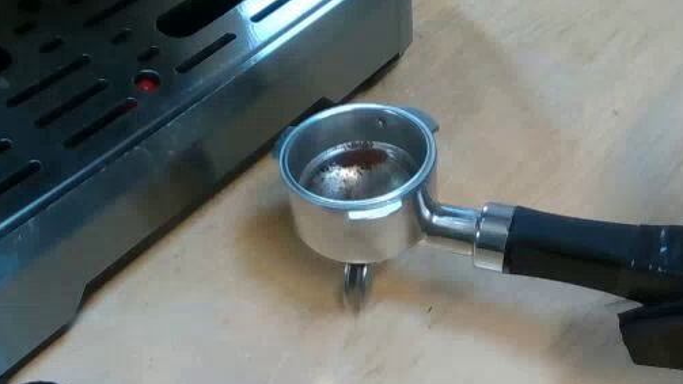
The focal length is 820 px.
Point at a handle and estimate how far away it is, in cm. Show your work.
Location: (648, 265)
Opposite edges: (608, 291), (615, 225)
Apparent size = sqrt((615 - 608)^2 + (291 - 225)^2) = 66 px
True size ≈ 2.3 cm
Distance from the camera = focal length * true size / apparent size = 820 * 2.3 / 66 = 28.6 cm
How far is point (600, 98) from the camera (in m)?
0.461
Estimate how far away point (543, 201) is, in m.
0.407
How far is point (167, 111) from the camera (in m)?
0.330
